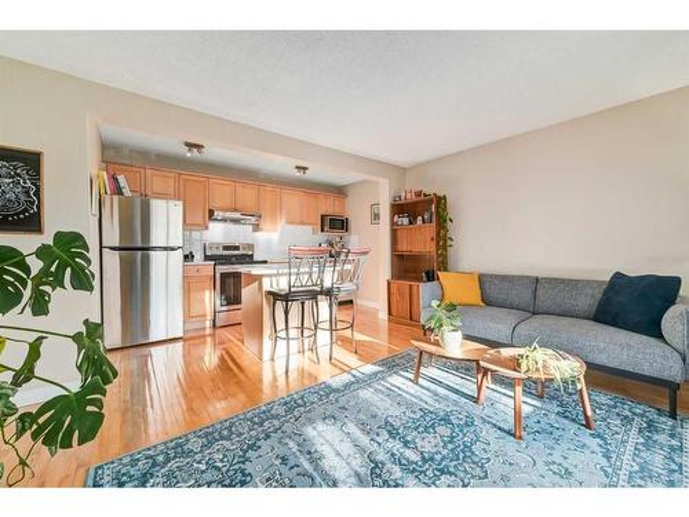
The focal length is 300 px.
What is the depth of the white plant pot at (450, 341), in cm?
216.8
